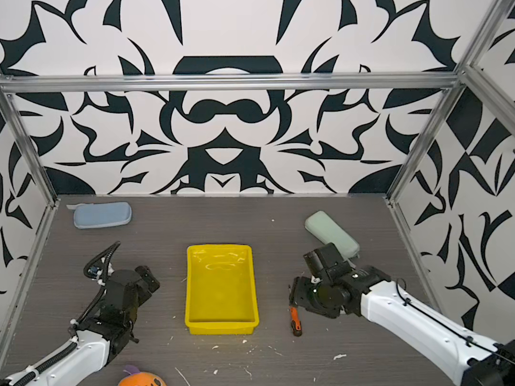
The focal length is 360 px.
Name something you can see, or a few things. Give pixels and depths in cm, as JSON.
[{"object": "aluminium frame rail", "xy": [4, 83], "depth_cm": 93.9}, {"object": "blue glasses case", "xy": [101, 214], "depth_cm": 114.6}, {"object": "yellow plastic bin", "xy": [221, 298], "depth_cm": 99.3}]
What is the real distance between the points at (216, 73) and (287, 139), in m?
0.30
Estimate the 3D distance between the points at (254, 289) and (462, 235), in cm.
56.7
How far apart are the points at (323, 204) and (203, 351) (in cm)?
66.7
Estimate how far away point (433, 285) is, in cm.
107.3
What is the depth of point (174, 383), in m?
0.85
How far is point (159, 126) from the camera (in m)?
1.08
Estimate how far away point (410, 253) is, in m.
1.13
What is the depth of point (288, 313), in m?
0.96
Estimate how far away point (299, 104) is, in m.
1.02
